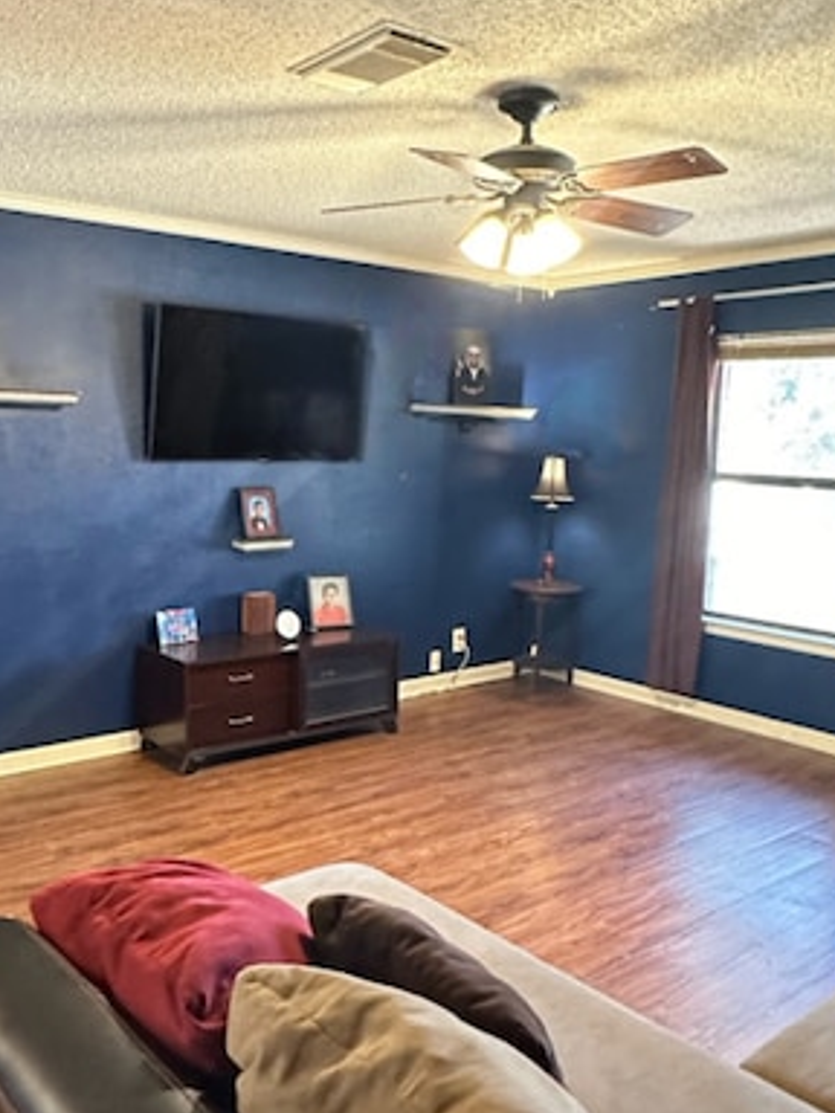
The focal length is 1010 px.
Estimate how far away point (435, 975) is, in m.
1.33
